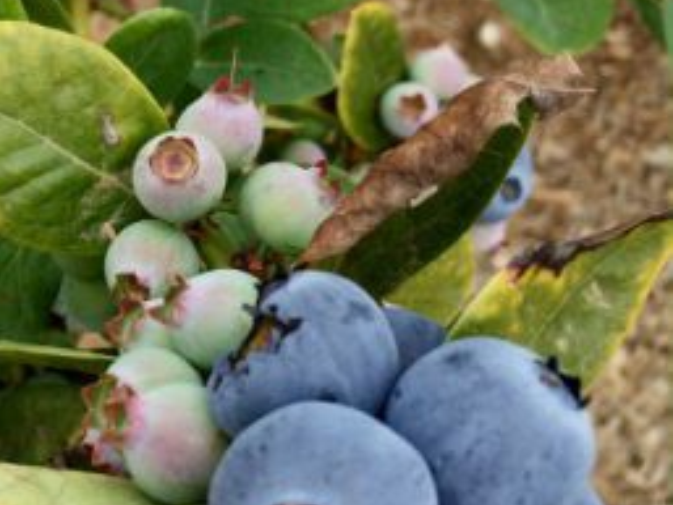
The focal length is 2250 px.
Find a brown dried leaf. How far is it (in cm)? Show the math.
Location: (446, 147)
Endpoints: (305, 252), (572, 58)
Size in pixels = sqrt((572 - 305)^2 + (252 - 58)^2) = 330 px
Physical size: about 2.8 cm
Depth = focal length * physical size / size in pixels = 2250 * 2.8 / 330 = 19.1 cm
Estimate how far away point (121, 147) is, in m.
0.209
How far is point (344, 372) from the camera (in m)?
0.171
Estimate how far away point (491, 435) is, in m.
0.167
